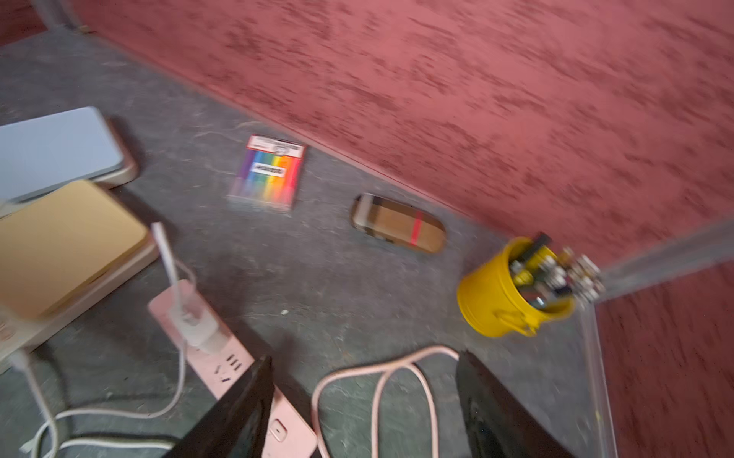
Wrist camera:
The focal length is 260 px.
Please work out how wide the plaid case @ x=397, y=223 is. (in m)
0.065 meters

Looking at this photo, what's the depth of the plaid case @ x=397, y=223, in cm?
40.9 centimeters

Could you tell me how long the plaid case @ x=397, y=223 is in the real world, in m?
0.160 meters

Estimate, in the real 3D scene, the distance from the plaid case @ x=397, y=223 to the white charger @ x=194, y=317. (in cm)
28.5 centimeters

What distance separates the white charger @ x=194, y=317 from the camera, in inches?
9.0 inches

